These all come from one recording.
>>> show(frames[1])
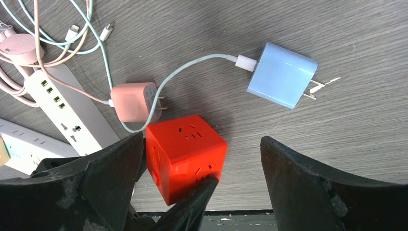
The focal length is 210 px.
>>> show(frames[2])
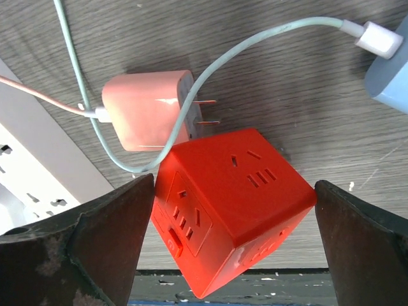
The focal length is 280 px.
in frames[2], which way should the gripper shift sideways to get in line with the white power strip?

Left.

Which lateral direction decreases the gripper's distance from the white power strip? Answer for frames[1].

Left.

